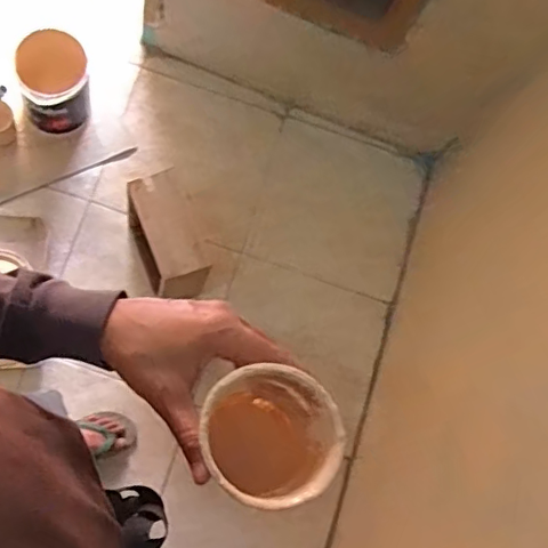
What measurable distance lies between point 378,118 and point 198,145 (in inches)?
18.09

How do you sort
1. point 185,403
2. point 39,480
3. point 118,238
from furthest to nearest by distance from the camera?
point 118,238, point 185,403, point 39,480

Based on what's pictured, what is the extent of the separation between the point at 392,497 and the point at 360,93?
0.97 metres

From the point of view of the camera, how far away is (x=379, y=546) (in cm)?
139.4

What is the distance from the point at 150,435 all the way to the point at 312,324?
478mm

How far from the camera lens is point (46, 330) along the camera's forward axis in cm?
43.3

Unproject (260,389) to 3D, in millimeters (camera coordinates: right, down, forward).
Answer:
(-11, 86, 467)

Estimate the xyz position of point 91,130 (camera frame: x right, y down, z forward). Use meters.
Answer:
(-0.468, -0.359, 1.624)

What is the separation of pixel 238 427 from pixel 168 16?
1.40 m

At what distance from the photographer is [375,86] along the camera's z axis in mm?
1672

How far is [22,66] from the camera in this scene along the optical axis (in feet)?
4.74

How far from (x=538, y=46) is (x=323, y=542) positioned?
1131mm

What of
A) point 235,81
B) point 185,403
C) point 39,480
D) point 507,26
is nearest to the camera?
point 39,480

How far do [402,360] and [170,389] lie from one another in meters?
1.16

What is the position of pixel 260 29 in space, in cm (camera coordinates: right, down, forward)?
(-4.6, -58.5, 164.7)

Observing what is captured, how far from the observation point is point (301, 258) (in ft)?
5.56

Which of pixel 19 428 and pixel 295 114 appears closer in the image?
pixel 19 428

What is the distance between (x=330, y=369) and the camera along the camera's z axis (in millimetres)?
1556

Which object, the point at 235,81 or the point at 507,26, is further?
the point at 235,81

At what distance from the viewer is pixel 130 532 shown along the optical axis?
19.66 inches

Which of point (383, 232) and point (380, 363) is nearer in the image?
point (380, 363)

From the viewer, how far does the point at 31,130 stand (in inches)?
61.77

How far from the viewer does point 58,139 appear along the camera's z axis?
1599mm
